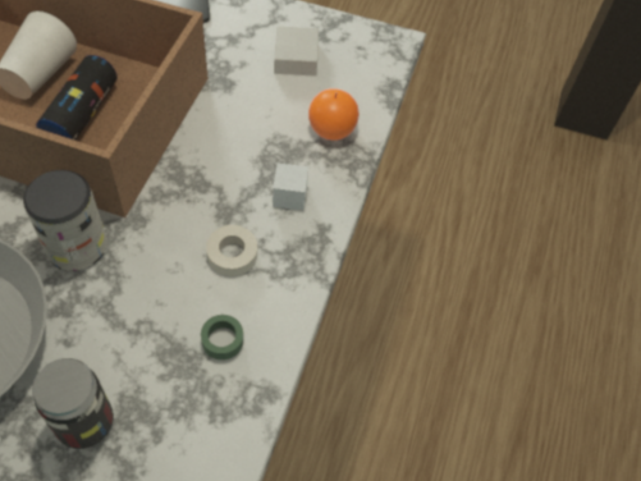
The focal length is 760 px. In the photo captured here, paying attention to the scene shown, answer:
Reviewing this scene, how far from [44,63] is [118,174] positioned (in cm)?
24.2

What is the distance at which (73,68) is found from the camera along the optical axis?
1078 millimetres

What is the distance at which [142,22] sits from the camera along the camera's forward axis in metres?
1.02

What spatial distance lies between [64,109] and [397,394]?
1.04 m

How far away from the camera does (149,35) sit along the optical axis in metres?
1.04

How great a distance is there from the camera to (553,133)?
2164 mm

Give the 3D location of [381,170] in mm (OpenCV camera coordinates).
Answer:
(166, -189, 2058)

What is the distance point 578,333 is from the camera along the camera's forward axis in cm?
182.9

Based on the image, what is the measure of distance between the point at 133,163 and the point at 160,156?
8.3 cm

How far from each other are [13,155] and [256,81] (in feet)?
1.16

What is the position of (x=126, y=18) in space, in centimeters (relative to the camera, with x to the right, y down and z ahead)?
(-26.6, -30.3, 102.7)

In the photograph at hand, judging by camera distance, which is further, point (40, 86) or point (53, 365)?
point (40, 86)

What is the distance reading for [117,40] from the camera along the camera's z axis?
1070 millimetres

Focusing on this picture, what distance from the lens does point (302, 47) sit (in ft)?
3.57

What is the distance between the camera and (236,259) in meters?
0.91
